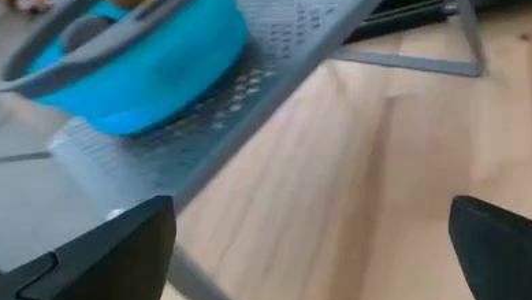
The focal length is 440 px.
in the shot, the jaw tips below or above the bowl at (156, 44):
Below.
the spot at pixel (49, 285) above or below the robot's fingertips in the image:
Below.
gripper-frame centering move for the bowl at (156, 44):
78mm left and 22mm up.
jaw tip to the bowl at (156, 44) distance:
176mm.
